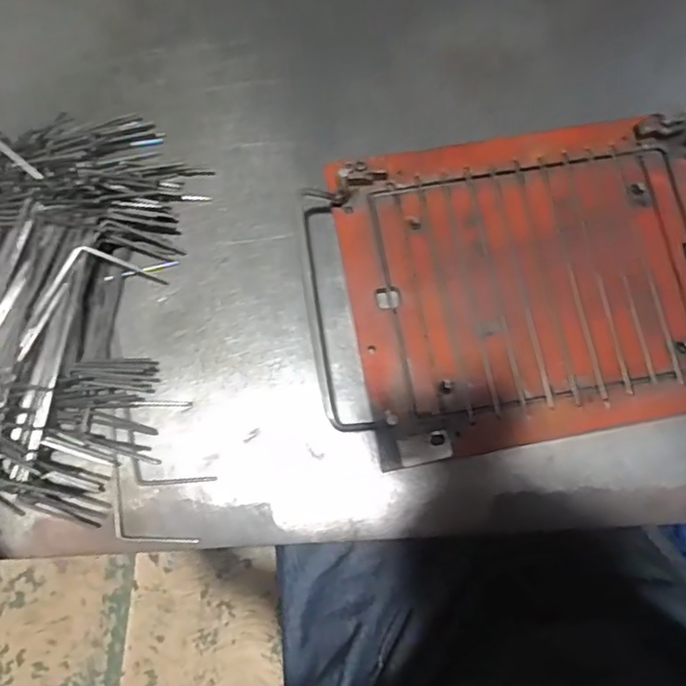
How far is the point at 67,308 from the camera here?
1.435ft

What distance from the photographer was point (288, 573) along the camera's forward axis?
55.1 centimetres

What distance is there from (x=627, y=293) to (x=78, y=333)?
16.19 inches

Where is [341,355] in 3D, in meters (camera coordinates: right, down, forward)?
(0.000, 0.011, 0.463)

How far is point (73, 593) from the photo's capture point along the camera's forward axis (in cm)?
108.3

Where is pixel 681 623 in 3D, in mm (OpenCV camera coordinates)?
(283, 235, 477)

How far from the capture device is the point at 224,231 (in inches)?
19.28

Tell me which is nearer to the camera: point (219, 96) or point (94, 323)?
point (94, 323)

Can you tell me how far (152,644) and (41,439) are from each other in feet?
2.606

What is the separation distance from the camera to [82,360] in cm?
44.3

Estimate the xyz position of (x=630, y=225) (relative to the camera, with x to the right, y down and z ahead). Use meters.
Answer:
(0.227, -0.091, 0.471)

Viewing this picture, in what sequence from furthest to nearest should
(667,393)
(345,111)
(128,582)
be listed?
(128,582), (345,111), (667,393)

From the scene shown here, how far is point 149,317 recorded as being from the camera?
18.45 inches

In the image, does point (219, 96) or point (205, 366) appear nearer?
point (205, 366)

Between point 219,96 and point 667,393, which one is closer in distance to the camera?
point 667,393

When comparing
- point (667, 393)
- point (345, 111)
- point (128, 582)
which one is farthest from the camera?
point (128, 582)

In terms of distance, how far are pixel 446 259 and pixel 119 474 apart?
29.2 centimetres

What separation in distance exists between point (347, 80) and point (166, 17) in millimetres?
175

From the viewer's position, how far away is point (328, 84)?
507 millimetres

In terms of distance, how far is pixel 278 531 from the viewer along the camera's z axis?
43.2 cm

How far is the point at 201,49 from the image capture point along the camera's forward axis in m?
0.536

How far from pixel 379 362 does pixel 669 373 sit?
21.9 cm

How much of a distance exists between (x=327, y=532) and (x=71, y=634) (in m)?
0.876
